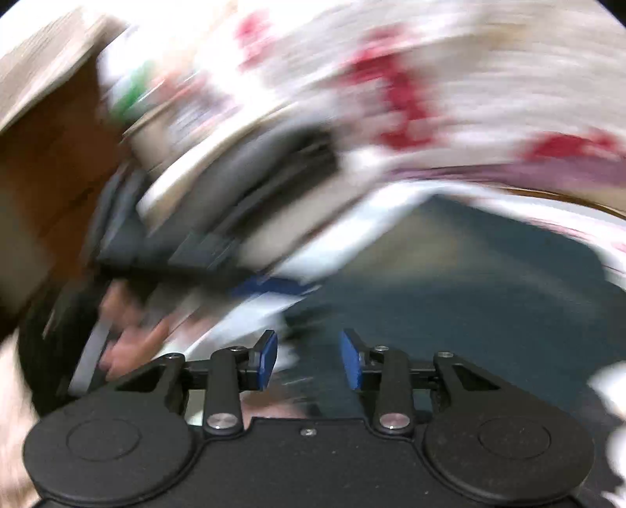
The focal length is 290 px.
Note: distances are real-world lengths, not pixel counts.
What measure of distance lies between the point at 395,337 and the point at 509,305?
0.104 m

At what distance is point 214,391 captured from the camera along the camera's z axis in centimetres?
6.8

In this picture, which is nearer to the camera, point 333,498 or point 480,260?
point 333,498

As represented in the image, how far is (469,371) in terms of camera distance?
0.256 feet

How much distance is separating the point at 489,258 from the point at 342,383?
7.27 inches

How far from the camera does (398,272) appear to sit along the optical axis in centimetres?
28.1

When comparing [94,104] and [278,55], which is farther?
[278,55]

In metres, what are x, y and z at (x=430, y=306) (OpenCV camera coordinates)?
(0.105, 0.032, 0.236)

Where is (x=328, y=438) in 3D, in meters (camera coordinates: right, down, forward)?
(0.004, 0.035, 0.053)

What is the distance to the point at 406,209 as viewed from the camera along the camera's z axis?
354 mm

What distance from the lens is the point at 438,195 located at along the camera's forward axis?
1.157 ft

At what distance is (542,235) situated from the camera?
23.5cm

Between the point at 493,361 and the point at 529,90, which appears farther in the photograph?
the point at 529,90

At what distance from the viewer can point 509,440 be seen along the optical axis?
4.2cm

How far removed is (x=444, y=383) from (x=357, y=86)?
2.047ft

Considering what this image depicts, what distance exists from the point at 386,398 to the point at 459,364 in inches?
1.31

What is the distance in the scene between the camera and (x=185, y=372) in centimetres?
8.5

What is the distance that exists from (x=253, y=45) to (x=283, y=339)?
2.847 ft

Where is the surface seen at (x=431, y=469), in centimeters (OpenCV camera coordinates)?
(2.3, 3.7, 4.2)

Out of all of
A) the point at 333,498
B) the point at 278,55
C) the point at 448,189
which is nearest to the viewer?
the point at 333,498

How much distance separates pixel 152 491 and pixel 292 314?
256 mm

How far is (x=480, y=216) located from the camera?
0.293 m

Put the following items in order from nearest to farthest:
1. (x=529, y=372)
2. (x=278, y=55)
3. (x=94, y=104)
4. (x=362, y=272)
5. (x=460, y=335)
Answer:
(x=529, y=372) < (x=460, y=335) < (x=362, y=272) < (x=94, y=104) < (x=278, y=55)
